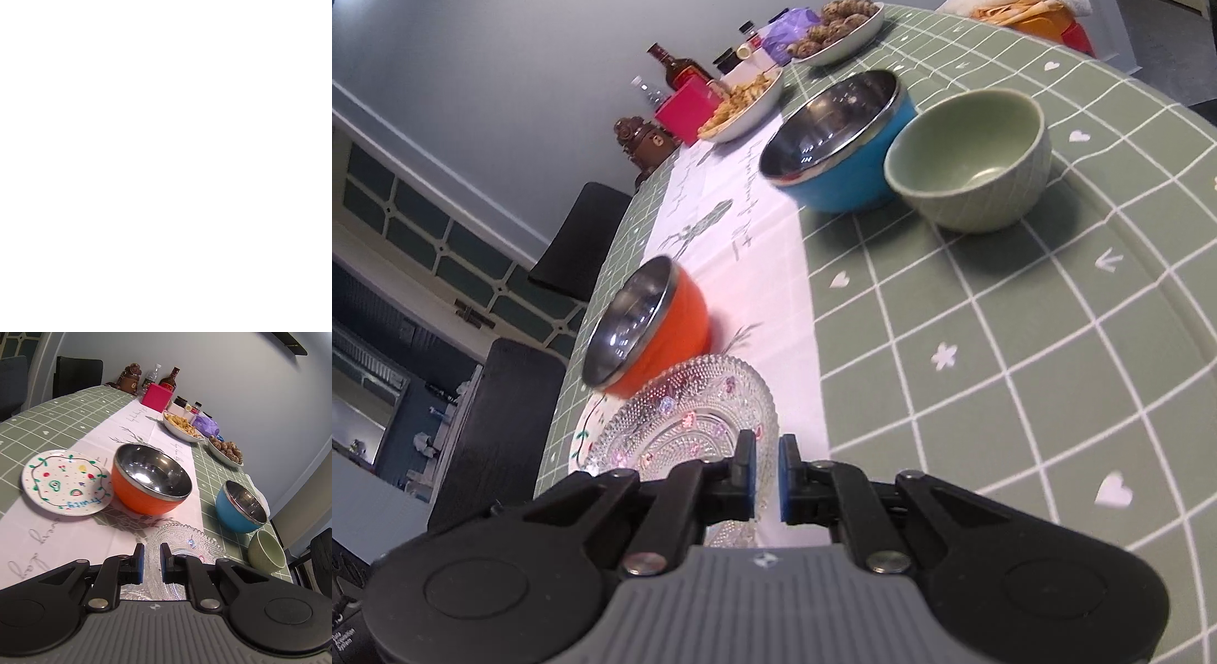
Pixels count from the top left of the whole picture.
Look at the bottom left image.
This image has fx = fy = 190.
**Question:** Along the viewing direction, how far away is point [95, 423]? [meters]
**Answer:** 0.457

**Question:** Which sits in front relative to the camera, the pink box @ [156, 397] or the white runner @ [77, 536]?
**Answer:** white runner

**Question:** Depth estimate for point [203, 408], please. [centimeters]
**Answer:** 108.2

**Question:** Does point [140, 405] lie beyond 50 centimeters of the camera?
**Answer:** Yep.

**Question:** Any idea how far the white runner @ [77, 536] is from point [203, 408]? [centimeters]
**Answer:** 111.5

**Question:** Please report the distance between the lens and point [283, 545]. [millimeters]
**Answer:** 2280

